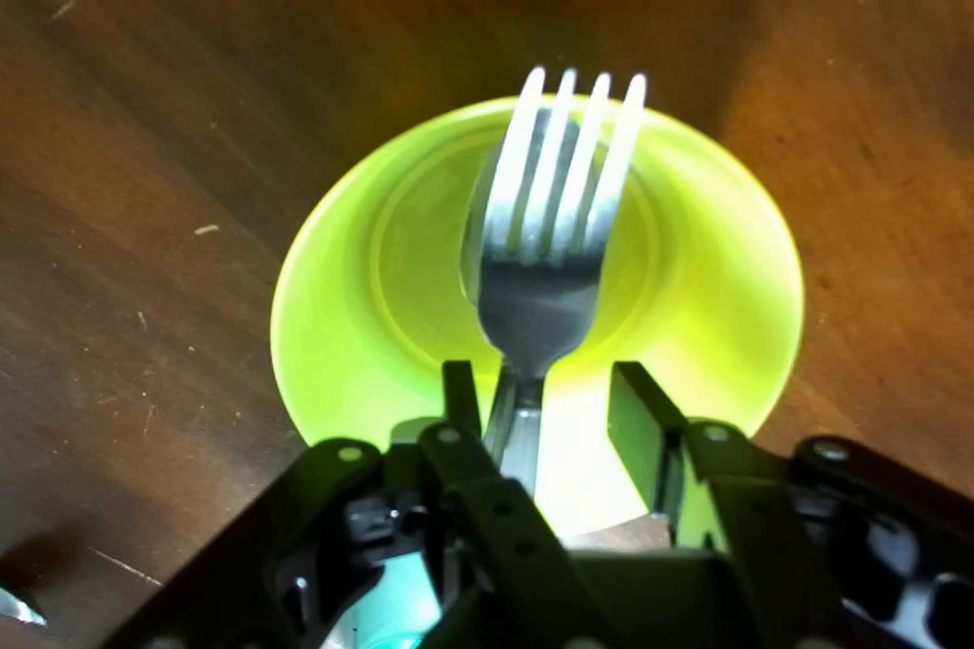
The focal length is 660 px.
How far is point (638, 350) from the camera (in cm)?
20.0
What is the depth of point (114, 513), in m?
0.252
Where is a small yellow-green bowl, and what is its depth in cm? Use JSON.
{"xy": [702, 296], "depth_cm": 18.0}
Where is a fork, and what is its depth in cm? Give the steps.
Position in the image: (550, 213)
Endpoints: (480, 258), (598, 287)
Apparent size = √((598 − 480)² + (287 − 258)²) = 122 px
True size ≈ 3.0 cm
Depth = focal length × true size / apparent size = 660 × 3.0 / 122 = 16.2 cm
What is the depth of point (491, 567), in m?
0.084
